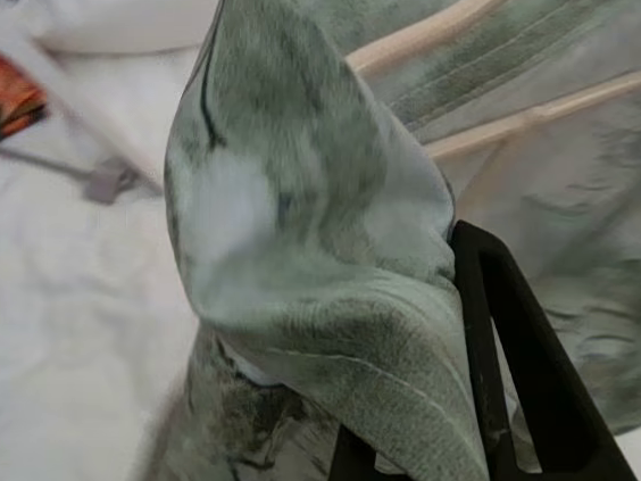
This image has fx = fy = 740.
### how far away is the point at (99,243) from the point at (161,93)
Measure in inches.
8.8 inches

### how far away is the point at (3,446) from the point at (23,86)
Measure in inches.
15.5 inches

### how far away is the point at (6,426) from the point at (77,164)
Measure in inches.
11.6 inches

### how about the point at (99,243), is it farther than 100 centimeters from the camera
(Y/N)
N

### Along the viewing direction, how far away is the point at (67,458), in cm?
57.3 centimeters

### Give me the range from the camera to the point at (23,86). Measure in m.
0.798 meters

